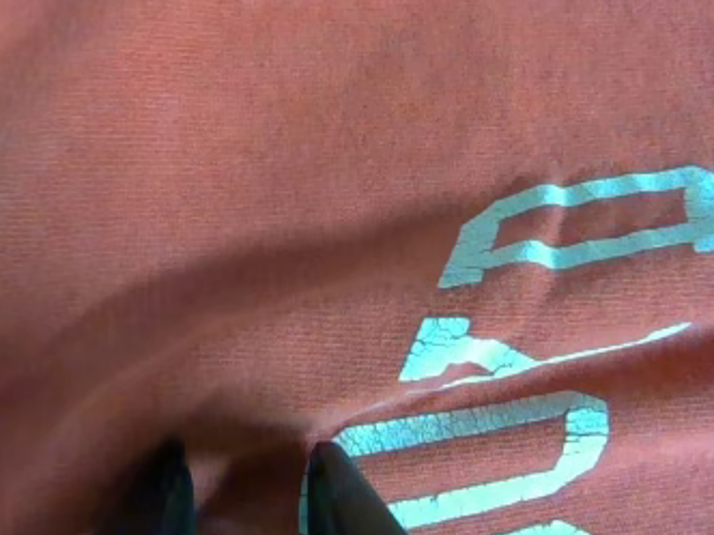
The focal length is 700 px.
Is point (24,271) less than 10 inches away from where the picture was taken?
a: No
b: Yes
b
Tell me the distance from the viewpoint to point (467,452).
a: 2 inches
b: 1 inch
c: 4 inches
c
Judge whether point (241,196) lies more than 5 inches away from the camera.
a: No
b: Yes
a
Say the depth of point (639,190).
a: 5 inches
b: 3 inches
c: 8 inches
d: 15 inches
a
Find the distance between point (467,452) and point (338,16).
a: 1 inch
b: 3 inches
b
What's the length of the vector from point (24,271) to point (639,190)?
a: 9 inches
b: 14 inches
c: 4 inches
d: 6 inches
c
Where along the depth axis is point (454,445), counting from the camera?
a: 15 inches
b: 8 inches
c: 4 inches
d: 29 inches
c
